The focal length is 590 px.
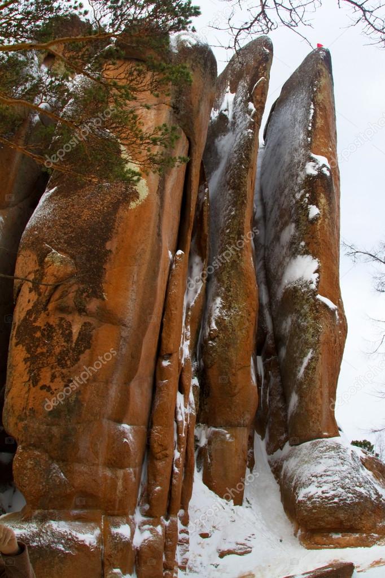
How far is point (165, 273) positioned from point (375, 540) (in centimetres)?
478

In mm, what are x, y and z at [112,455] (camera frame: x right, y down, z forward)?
(-969, 2013, 7199)

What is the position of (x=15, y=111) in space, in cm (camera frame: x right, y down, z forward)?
(-271, -273, 910)

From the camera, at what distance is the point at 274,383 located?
35.9 feet

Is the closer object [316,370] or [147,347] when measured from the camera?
[147,347]

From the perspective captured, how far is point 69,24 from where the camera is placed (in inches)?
366

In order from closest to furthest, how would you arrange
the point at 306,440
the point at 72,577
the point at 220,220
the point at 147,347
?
1. the point at 72,577
2. the point at 147,347
3. the point at 306,440
4. the point at 220,220

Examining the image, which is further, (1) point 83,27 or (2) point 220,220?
(2) point 220,220

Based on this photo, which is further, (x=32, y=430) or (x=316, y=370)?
(x=316, y=370)

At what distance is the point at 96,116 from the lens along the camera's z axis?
6.68m

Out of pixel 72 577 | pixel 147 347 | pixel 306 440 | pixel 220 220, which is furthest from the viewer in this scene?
pixel 220 220

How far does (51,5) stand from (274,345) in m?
7.22

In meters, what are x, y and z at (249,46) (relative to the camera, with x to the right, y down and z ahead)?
(1.37, -5.82, 14.24)

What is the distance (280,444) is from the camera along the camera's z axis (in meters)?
10.3

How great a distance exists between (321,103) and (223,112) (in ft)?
7.43

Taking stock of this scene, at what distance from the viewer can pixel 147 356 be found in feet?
26.1

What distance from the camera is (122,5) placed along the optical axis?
636 cm

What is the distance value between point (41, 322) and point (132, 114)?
2.80m

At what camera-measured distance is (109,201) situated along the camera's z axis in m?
8.03

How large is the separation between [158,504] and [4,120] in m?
5.01

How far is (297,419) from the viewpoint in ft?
32.4

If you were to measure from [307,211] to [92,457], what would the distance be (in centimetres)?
658

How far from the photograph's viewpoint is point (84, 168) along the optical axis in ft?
23.0
